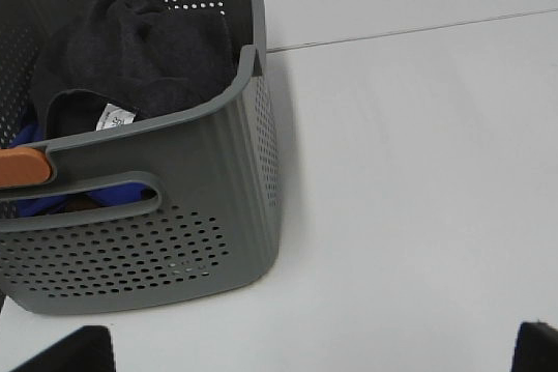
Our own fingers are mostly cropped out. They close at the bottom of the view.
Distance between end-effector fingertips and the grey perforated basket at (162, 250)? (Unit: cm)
~28.2 cm
